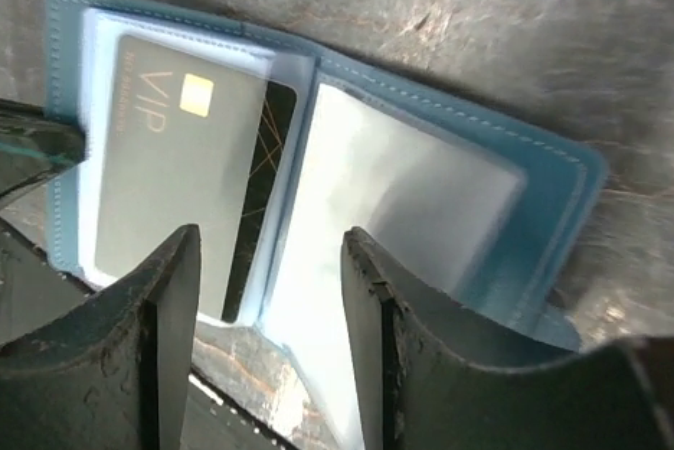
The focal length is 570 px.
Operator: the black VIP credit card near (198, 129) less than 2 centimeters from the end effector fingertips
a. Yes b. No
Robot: b. No
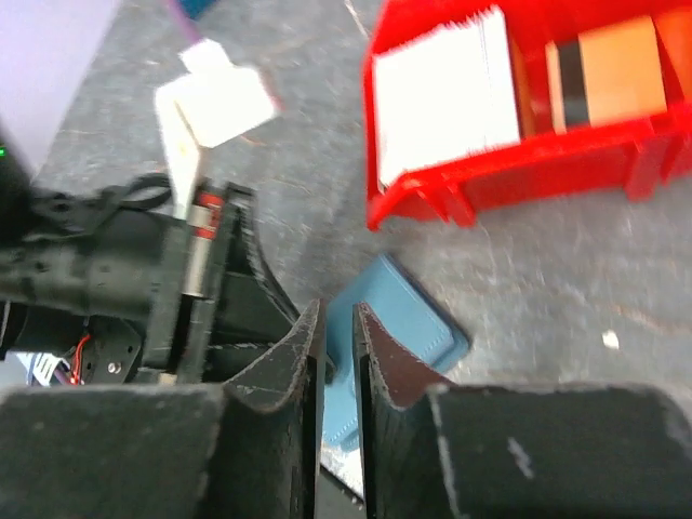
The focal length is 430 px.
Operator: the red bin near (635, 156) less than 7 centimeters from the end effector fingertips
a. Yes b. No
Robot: b. No
